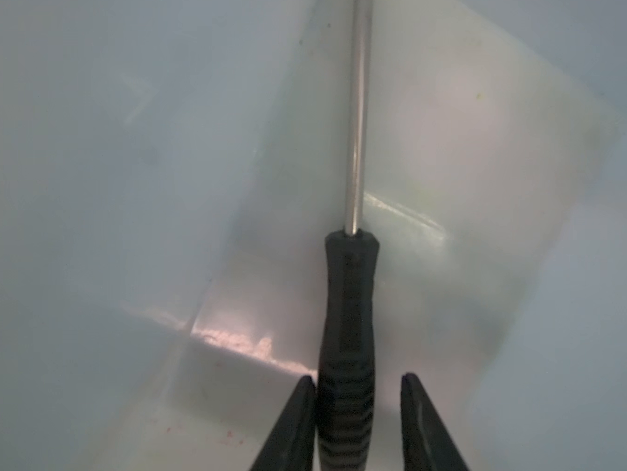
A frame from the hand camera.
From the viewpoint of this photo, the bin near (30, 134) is 9.1 cm away.
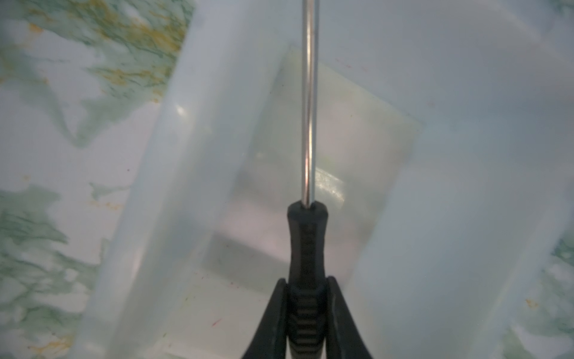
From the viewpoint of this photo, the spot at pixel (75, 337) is 13.2 cm away.
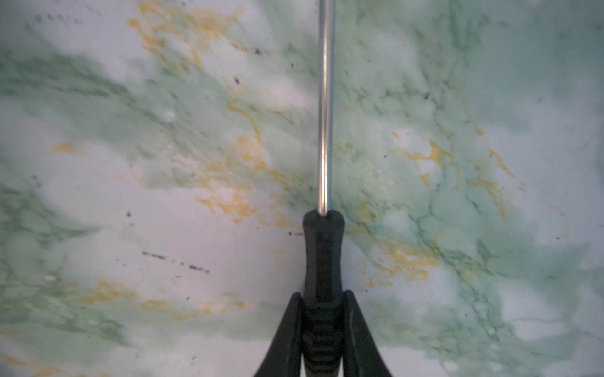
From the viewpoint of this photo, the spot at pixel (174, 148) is 7.9 cm away.
